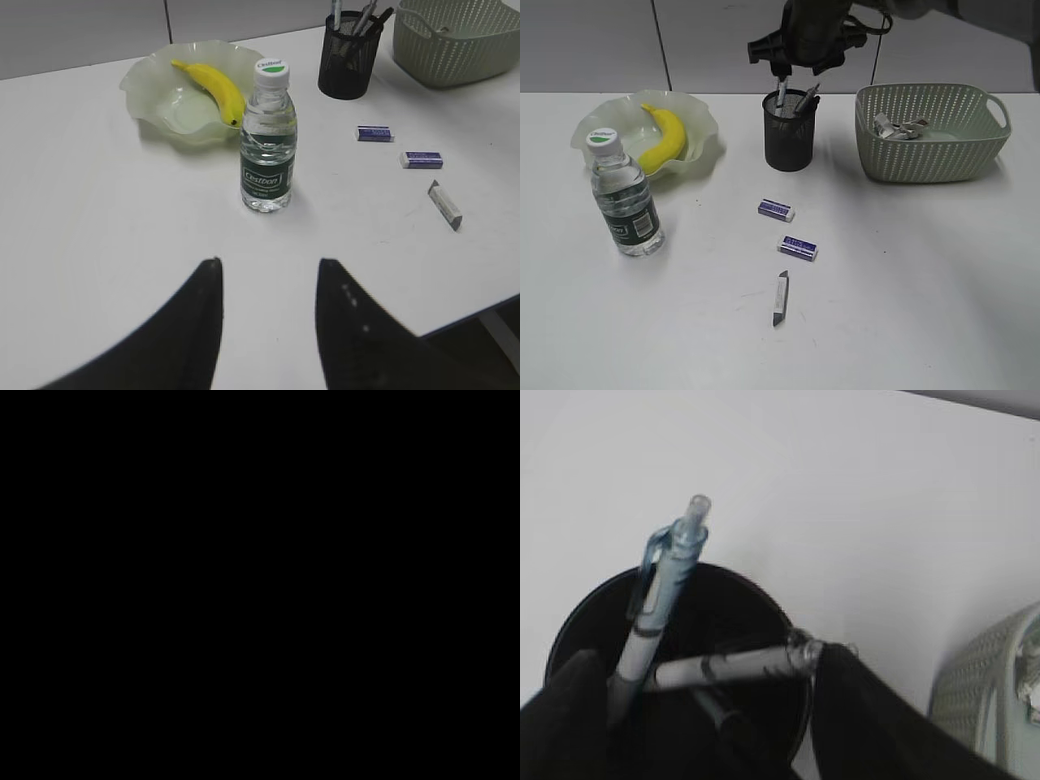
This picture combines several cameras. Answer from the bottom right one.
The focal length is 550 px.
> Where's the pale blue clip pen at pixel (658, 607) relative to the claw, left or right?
Left
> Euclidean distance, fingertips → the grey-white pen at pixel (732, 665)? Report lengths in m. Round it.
0.06 m
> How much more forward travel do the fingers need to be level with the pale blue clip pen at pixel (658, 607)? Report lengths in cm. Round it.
6 cm
